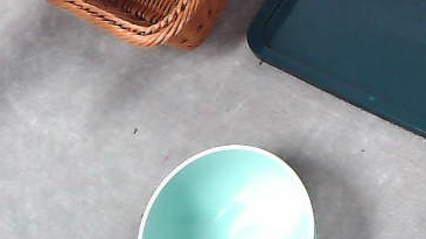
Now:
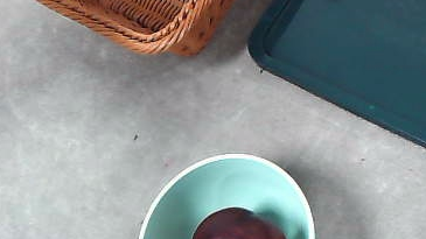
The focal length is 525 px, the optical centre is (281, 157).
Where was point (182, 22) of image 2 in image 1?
[180, 14]
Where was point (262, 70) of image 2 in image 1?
[261, 62]
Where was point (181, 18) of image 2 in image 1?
[179, 9]
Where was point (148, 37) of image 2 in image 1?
[147, 30]
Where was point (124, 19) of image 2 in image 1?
[122, 12]
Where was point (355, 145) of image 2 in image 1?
[355, 136]
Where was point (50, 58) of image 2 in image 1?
[49, 52]
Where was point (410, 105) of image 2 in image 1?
[410, 95]
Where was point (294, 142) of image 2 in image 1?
[294, 134]
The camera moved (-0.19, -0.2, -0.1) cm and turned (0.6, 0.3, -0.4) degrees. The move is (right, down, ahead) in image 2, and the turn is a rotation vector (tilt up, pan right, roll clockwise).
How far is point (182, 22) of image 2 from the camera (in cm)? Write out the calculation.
In image 1: (180, 14)
Lens distortion: small
Corrected for the turn = (180, 14) rotated by (-0.6, -0.3, 0.4) degrees = (178, 19)
Shift in x = 178 - 182 = -4 px, too small to triangulate
Estimated depth: about 40.0 cm
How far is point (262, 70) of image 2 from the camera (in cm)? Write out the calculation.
In image 1: (261, 62)
Lens distortion: small
Corrected for the turn = (261, 62) rotated by (-0.6, -0.3, 0.4) degrees = (259, 68)
Shift in x = 259 - 262 = -3 px, too small to triangulate
Estimated depth: about 43.7 cm
